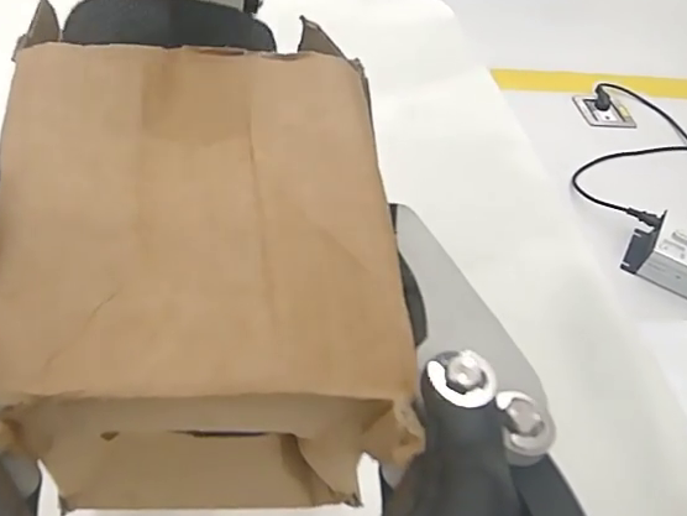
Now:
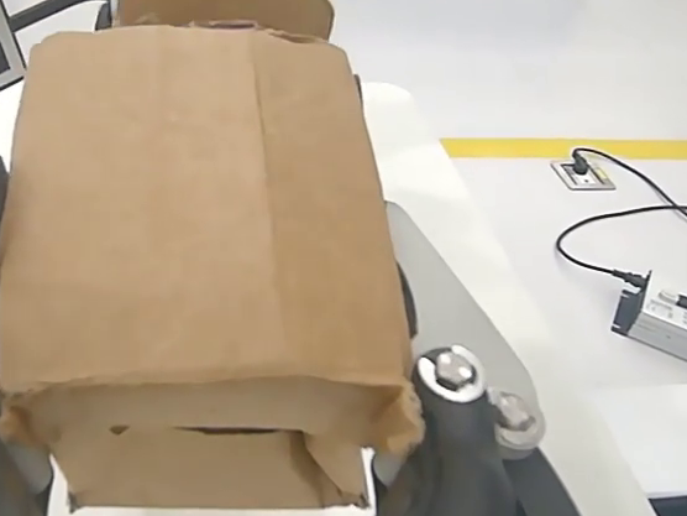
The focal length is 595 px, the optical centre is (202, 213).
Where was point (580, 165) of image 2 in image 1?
[602, 101]
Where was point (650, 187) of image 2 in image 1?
[672, 127]
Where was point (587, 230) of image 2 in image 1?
[604, 168]
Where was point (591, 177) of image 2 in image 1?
[612, 114]
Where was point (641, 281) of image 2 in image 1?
[656, 221]
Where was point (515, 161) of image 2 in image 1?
[537, 94]
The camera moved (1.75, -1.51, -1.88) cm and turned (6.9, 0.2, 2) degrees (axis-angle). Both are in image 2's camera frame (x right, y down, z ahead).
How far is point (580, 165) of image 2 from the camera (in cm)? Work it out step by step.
Same point in image 1: (602, 101)
Lens distortion: too large to triangulate
Depth ≈ 154.7 cm
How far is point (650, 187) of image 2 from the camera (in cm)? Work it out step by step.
Same point in image 1: (672, 127)
Lens distortion: too large to triangulate
Depth ≈ 145.9 cm
